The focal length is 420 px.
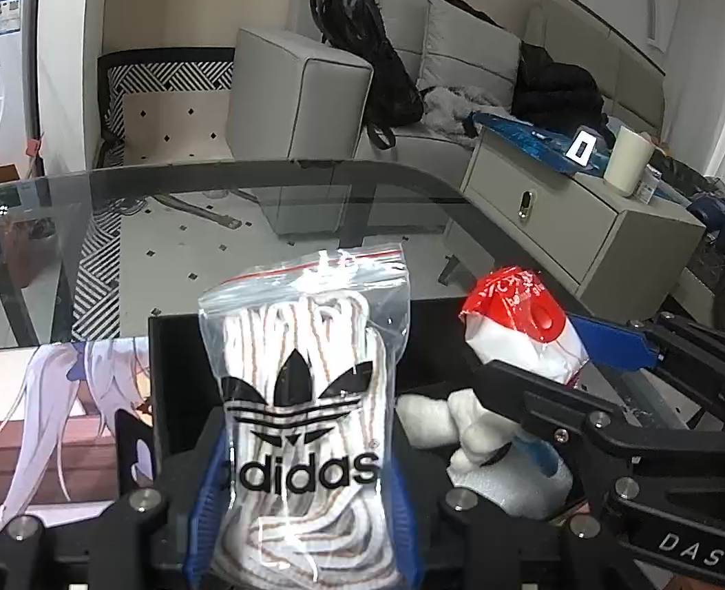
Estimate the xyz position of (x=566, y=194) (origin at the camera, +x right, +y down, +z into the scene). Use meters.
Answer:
(0.417, -0.201, 0.769)

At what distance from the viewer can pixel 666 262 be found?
95.7 centimetres

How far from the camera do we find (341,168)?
53.1 centimetres

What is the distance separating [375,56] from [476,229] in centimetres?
67.7

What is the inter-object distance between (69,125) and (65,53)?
0.683ft

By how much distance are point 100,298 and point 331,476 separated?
237mm

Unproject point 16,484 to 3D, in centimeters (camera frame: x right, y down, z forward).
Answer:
(-16.2, 9.2, 13.6)

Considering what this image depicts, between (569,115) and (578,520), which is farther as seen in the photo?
(569,115)

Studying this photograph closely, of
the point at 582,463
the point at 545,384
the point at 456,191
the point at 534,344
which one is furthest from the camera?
the point at 456,191

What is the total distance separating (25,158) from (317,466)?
1.150 metres

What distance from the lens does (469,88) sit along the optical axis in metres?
1.329

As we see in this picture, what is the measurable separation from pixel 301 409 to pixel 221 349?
3.8 cm

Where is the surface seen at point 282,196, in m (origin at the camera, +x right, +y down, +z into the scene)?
(-0.087, -0.110, 0.456)

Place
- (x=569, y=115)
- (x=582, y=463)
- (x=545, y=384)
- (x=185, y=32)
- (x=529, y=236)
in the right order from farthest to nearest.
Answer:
(x=569, y=115)
(x=185, y=32)
(x=529, y=236)
(x=545, y=384)
(x=582, y=463)

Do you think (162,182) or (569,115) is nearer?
(162,182)

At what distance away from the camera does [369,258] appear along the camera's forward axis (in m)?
0.151

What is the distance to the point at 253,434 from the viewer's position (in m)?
0.102

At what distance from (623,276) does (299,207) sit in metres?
0.776

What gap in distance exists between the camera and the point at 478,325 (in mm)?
161

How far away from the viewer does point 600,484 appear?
9.3cm

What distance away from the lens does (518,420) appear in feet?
0.441

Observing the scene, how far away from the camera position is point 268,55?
3.403 feet

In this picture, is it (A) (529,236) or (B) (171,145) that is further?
(B) (171,145)
